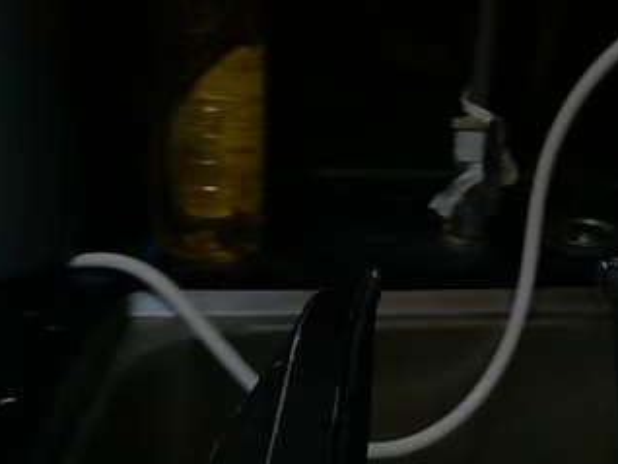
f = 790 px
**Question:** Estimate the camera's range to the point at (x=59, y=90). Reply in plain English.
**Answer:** The point at (x=59, y=90) has a depth from the camera of 543mm.

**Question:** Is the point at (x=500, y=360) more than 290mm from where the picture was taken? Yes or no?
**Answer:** Yes

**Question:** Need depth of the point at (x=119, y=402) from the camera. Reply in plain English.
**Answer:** The depth at the point at (x=119, y=402) is 505mm.

